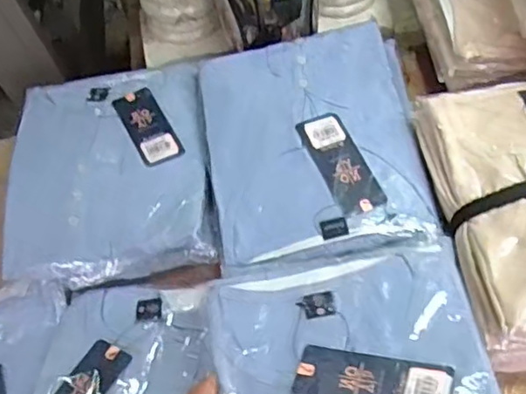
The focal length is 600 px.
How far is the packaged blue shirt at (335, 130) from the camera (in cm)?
61.0
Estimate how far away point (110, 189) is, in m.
0.62
